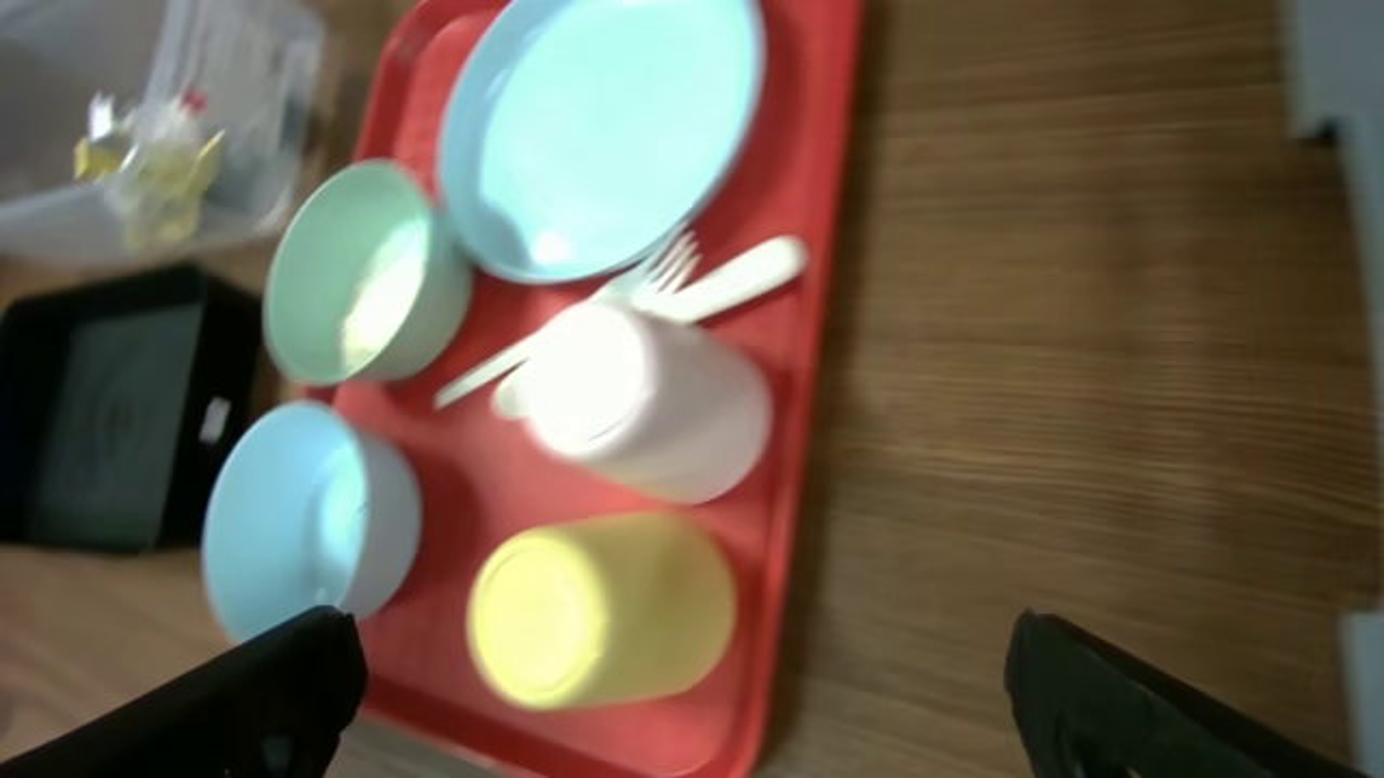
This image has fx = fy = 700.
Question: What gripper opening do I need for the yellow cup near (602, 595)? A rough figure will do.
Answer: 6 centimeters.

